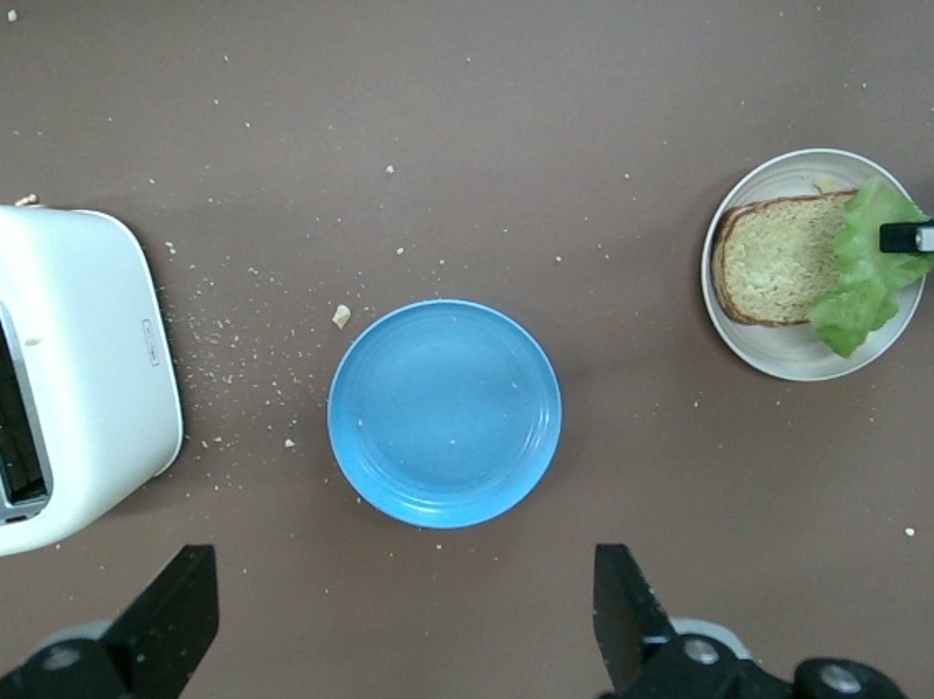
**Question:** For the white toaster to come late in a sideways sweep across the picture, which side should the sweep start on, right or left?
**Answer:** right

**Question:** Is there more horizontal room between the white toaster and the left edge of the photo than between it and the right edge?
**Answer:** no

